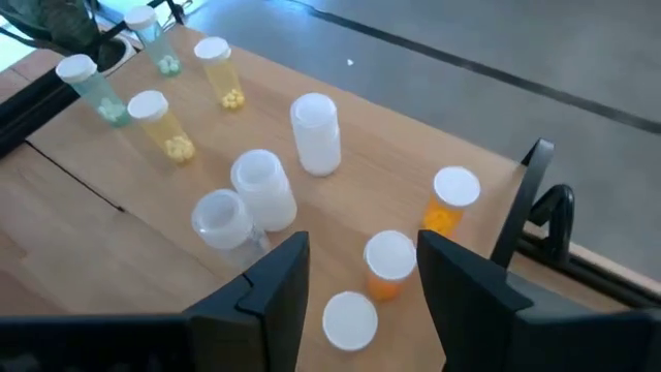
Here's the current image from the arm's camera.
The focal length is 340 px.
Tell me how far into the scene the white bottles at pixel <262, 186> sits, measured from the camera.
(a) 203 millimeters (b) 433 millimeters
(a)
How far ahead of the fingertips, along the approach axis, is the yellow bottles at pixel <164, 123>?
(a) 44 millimeters (b) 151 millimeters (c) 81 millimeters (d) 279 millimeters
(b)
From the fingertips, how would one move along the gripper's axes to arrive at the orange bottles at pixel <387, 262>?
(a) 16 millimeters to the right / 42 millimeters up / 52 millimeters forward (b) 16 millimeters to the right / 42 millimeters down / 52 millimeters forward
(b)
Do I correct left or right to get aligned with the green bottles at pixel <88, 88>?
(a) left (b) right
(a)
Which way and how far, horizontally and vertically, to line the fingers up with the yellow bottles at pixel <164, 123>?
(a) 138 millimeters to the left / 13 millimeters up (b) 138 millimeters to the right / 13 millimeters up
(a)
